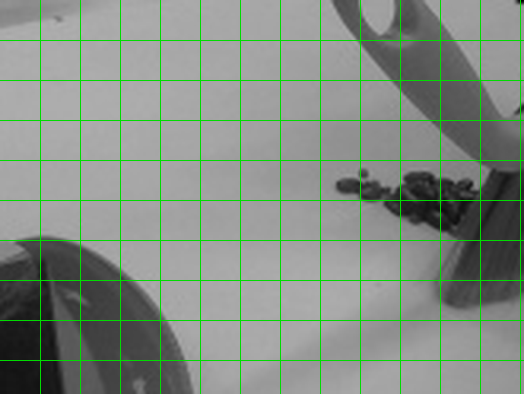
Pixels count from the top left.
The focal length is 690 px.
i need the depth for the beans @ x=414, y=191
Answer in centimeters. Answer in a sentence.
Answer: I'd estimate 34.3 cm.
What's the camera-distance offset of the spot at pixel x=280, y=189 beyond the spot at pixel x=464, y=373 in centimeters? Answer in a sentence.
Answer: The spot at pixel x=280, y=189 sits 8.5 cm further back.
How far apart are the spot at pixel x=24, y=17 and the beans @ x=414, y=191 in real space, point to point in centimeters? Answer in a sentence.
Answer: It comes to 30.8 cm.
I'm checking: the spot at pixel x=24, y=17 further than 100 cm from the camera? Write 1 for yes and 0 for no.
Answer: 0
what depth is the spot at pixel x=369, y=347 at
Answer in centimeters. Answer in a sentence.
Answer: I'd estimate 25.4 cm.
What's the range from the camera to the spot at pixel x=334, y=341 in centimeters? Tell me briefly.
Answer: Around 25.5 cm.
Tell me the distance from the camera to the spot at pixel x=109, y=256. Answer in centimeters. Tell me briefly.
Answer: Close to 27.9 cm.
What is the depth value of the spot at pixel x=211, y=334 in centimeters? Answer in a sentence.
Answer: That's 25.1 cm.
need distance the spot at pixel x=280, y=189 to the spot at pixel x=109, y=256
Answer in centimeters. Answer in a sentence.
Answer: The distance is about 9.3 cm.
